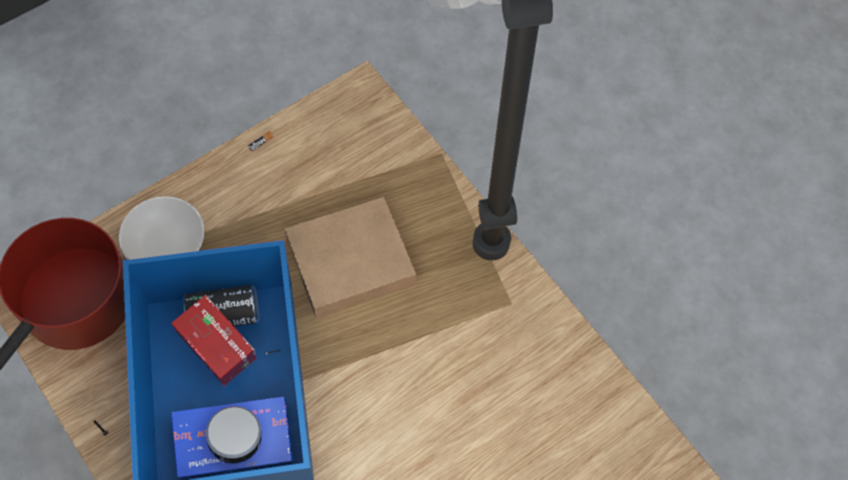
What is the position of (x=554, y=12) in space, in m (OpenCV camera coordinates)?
(0.357, -0.622, 3.013)

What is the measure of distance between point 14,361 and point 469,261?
118.1 cm

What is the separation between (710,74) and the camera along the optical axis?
2.94 metres

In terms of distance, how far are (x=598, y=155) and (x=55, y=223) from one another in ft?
4.74

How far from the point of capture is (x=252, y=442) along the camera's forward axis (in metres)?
1.70

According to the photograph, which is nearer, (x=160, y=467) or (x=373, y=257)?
(x=160, y=467)

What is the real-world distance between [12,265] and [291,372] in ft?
1.66

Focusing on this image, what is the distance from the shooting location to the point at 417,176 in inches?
81.00

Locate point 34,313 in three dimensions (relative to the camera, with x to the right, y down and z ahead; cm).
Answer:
(-67.5, 12.7, 191.0)

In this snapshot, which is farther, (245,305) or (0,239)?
(0,239)

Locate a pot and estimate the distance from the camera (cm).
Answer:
(62, 285), 193.4 cm

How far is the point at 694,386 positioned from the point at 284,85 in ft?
4.21

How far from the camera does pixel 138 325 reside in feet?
5.89

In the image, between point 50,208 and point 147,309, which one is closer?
point 147,309

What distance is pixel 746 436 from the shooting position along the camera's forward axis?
2513 mm

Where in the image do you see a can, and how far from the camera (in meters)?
[233, 434], 1.707 meters

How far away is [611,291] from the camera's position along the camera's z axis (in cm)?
265.7

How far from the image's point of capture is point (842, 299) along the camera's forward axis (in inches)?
105.12

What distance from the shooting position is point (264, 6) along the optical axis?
117.60 inches
